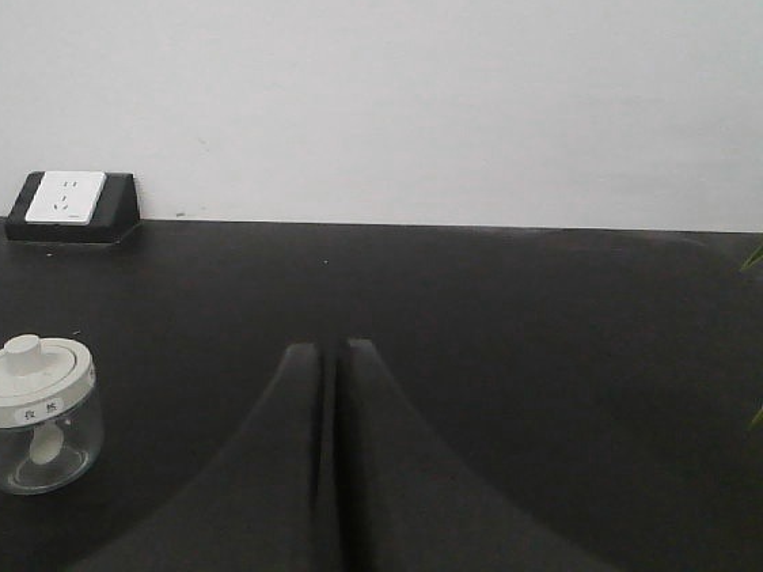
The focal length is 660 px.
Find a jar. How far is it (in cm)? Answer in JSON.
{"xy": [31, 398], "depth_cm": 42.0}
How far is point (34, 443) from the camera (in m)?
0.43
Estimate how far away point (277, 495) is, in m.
0.07
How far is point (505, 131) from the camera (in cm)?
85.7
